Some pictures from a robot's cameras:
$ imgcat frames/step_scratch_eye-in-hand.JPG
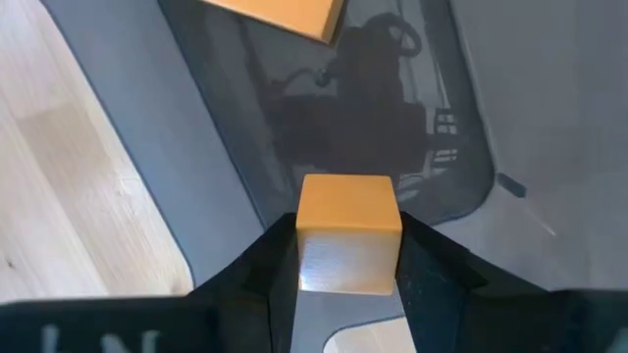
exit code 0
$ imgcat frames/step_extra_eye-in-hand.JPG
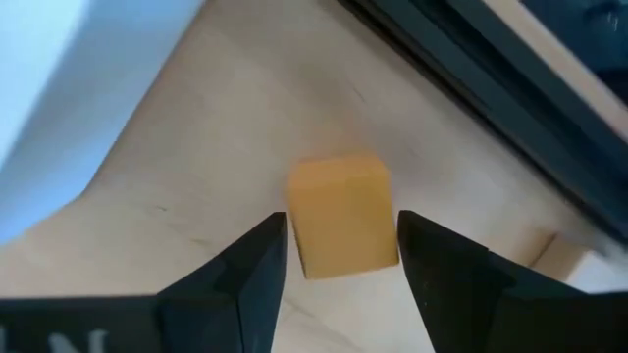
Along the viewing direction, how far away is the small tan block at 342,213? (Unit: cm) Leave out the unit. 9.8
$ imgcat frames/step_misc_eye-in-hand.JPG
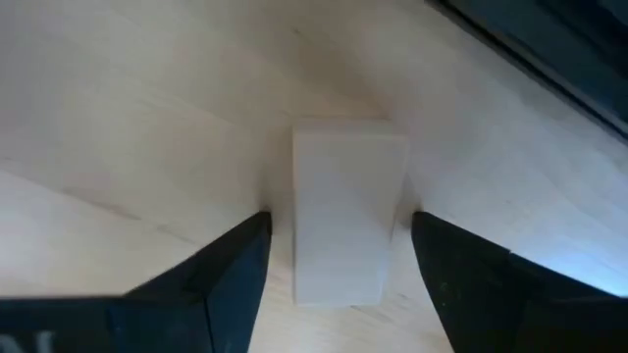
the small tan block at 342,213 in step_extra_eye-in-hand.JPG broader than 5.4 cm No.
